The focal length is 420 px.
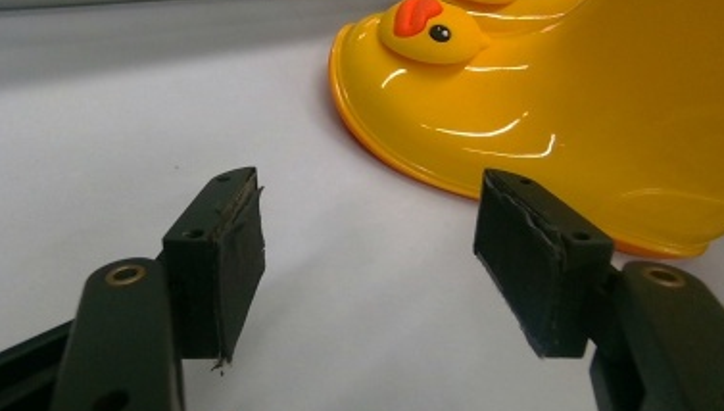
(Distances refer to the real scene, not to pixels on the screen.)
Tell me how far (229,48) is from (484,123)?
0.405ft

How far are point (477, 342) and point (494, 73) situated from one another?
0.365 feet

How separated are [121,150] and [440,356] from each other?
13.4 cm

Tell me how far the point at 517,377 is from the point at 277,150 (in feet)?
0.413

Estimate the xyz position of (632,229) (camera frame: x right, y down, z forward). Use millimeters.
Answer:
(117, 10, 185)

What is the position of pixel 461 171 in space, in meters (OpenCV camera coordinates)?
(0.044, -0.015, 0.186)

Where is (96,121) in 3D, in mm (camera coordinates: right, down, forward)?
(-97, -31, 148)

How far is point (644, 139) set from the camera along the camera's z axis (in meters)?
0.170

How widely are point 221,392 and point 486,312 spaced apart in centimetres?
10.1

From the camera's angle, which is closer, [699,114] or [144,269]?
[144,269]

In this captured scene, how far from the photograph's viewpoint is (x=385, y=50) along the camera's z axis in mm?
181

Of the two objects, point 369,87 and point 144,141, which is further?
point 369,87

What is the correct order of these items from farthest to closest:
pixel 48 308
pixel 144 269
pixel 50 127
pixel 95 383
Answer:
pixel 50 127, pixel 48 308, pixel 144 269, pixel 95 383

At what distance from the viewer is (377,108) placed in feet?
0.592

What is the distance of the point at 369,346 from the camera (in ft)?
0.454

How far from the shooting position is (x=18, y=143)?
13.3 cm

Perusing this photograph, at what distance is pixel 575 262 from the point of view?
0.264 ft

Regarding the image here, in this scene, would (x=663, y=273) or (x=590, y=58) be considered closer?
(x=663, y=273)

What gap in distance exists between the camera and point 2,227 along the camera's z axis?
0.385ft

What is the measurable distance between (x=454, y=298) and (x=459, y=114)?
7.8cm

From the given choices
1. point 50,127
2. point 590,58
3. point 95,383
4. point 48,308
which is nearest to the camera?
point 95,383

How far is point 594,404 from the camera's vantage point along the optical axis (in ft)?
0.519

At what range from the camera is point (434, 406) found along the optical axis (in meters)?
0.135
